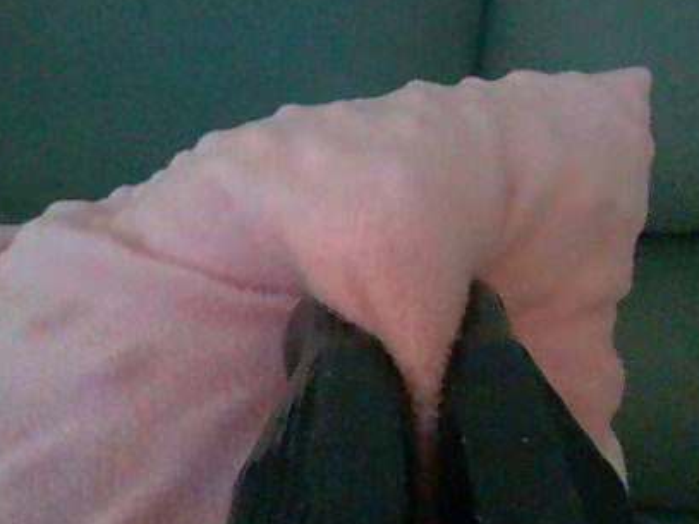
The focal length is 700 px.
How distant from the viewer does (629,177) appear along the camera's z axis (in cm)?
13.9

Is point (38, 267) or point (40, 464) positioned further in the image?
point (38, 267)

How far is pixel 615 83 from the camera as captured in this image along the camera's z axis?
0.551ft

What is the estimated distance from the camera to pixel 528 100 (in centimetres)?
14.5

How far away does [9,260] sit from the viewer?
0.449 feet

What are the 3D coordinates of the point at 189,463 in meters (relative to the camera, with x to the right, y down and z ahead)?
(-0.020, 0.025, 0.087)

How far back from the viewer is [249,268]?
105 millimetres

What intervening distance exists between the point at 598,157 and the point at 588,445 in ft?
0.27

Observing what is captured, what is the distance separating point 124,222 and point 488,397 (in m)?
0.08

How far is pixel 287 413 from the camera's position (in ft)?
0.22

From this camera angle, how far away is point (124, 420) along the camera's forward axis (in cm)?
9.0

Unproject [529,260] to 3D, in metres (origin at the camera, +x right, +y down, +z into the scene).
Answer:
(0.031, 0.000, 0.120)

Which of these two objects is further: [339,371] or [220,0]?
[220,0]

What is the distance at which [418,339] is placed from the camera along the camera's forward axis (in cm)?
7.4

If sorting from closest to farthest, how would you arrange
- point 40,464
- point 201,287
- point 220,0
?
point 40,464 → point 201,287 → point 220,0

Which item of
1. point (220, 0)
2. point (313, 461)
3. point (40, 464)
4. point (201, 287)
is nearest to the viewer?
point (313, 461)

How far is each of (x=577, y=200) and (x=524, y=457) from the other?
7.4cm

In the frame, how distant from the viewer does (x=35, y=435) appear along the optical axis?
8.8cm

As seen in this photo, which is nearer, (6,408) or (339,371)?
(339,371)

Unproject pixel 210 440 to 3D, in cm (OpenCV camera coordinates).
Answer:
(-1.8, 2.3, 9.0)

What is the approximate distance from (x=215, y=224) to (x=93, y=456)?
0.132 ft
